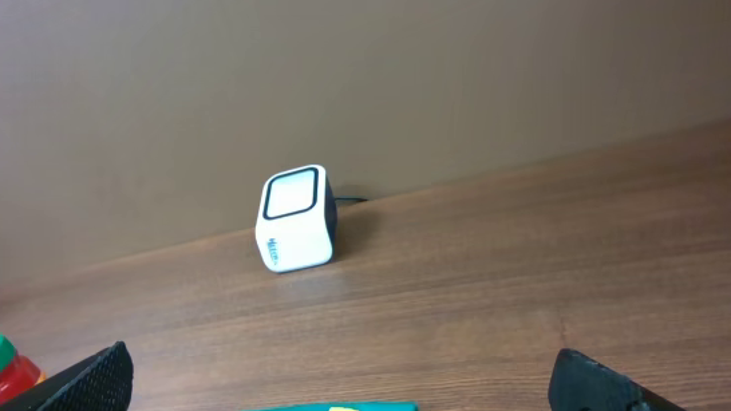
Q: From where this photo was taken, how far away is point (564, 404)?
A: It's about 9.1 centimeters away.
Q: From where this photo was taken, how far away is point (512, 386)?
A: It's about 29.9 centimeters away.
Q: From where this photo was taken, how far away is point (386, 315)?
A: It's about 40.3 centimeters away.
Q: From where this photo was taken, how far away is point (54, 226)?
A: It's about 71.9 centimeters away.
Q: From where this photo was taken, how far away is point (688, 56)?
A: It's about 52.3 centimeters away.
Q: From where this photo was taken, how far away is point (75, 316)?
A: It's about 58.1 centimeters away.
